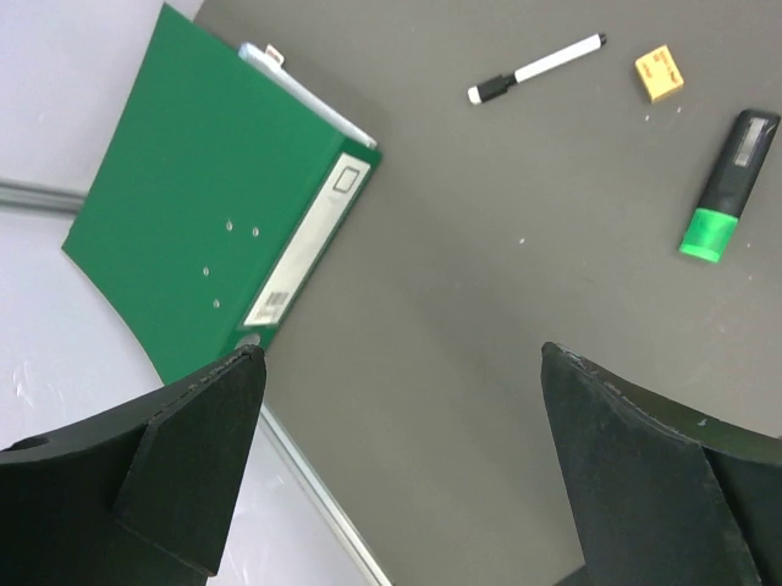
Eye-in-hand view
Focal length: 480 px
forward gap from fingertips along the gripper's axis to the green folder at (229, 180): 28.7 cm
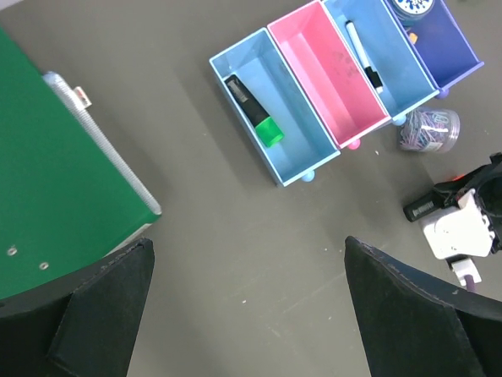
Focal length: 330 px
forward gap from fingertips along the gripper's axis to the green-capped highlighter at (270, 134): 26.1 cm
